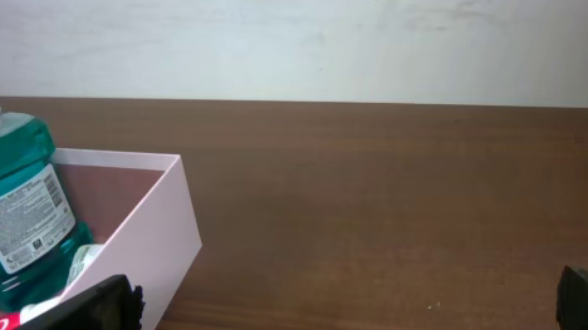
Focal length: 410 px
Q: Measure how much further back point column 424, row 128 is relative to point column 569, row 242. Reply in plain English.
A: Something like 19.8 cm.
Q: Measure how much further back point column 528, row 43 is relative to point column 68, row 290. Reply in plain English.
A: Something like 31.7 cm.
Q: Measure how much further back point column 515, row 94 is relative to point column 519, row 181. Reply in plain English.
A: Something like 15.2 cm.
